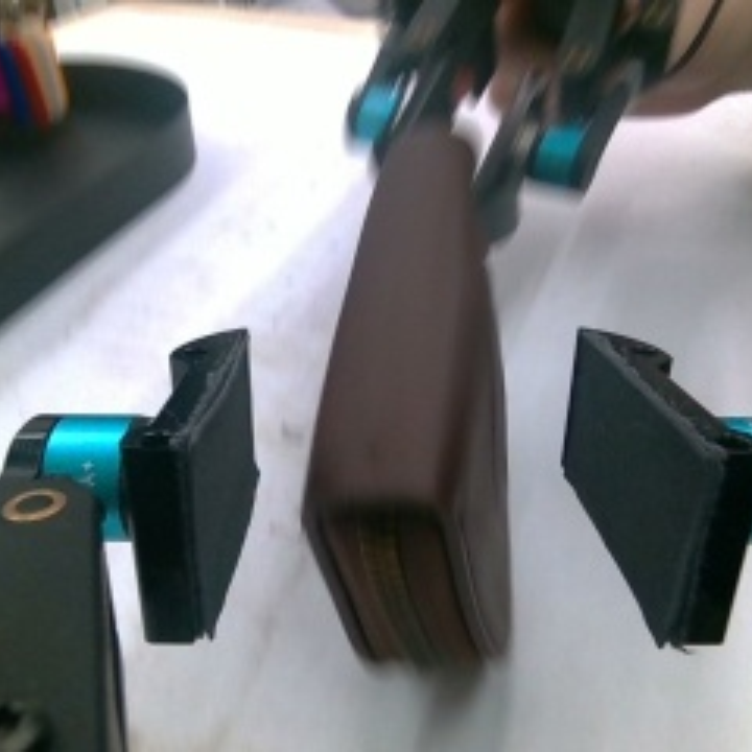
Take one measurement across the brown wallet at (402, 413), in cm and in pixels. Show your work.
Actual size: about 11.5 cm
Opposite edges: (392, 146), (412, 663)
Apparent size = sqrt((412 - 392)^2 + (663 - 146)^2) = 517 px
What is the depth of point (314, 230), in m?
0.30
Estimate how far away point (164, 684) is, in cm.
15.7
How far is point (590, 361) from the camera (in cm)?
10.0
